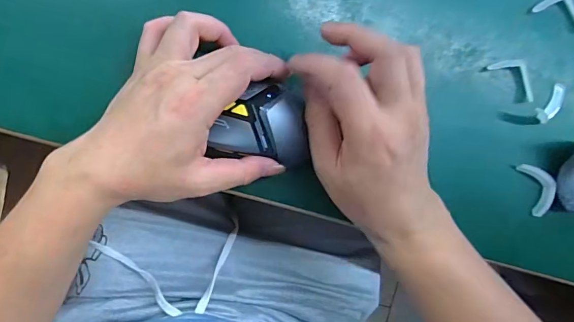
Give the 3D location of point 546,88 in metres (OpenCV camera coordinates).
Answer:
(0.218, -0.061, 0.367)

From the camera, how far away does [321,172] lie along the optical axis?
296 mm

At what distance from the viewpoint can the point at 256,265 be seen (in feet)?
1.514

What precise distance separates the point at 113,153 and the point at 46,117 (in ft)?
0.456

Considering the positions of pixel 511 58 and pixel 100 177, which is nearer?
pixel 100 177

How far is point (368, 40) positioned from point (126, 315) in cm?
34.7

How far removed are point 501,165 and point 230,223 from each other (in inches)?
11.11

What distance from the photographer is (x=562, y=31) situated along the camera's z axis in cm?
36.8

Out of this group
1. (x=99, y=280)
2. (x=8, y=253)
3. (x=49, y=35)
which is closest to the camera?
(x=8, y=253)

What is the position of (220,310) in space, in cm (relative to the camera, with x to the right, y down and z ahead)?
(-6.8, 15.3, 40.6)

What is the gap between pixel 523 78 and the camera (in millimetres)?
360

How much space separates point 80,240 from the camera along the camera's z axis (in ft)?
0.880

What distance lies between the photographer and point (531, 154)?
369mm

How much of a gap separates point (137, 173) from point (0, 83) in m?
0.163

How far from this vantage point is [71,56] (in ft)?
1.163

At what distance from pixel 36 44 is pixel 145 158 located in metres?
0.176

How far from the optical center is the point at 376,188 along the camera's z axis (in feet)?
0.913

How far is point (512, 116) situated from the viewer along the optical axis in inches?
14.75

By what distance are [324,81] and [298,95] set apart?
0.046m

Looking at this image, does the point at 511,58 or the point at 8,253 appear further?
the point at 511,58

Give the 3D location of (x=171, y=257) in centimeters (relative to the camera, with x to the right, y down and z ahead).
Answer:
(-13.1, 10.9, 44.8)

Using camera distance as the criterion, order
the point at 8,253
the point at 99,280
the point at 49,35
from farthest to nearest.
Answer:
the point at 99,280 > the point at 49,35 > the point at 8,253

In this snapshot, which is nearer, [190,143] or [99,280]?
[190,143]
